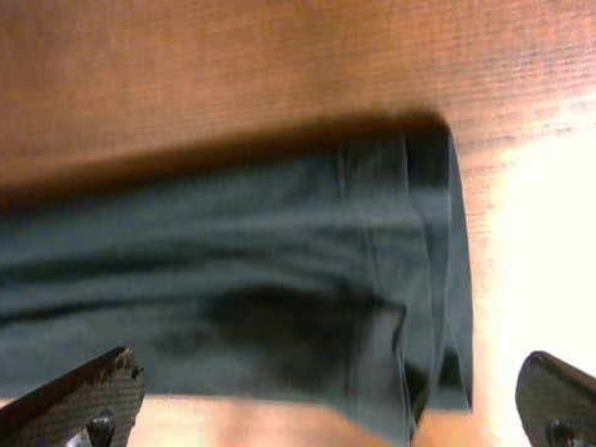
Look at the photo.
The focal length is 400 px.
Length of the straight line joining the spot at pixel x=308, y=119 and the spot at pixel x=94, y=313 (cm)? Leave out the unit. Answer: 17.2
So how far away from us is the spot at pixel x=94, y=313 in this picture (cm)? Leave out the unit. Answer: 23.8
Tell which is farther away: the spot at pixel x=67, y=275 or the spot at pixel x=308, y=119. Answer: spot at pixel x=67, y=275
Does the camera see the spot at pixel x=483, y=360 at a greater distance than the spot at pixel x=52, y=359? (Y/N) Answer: N
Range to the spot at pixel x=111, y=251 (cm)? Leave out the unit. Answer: 21.1
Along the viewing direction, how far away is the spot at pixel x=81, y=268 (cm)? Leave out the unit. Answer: 22.2
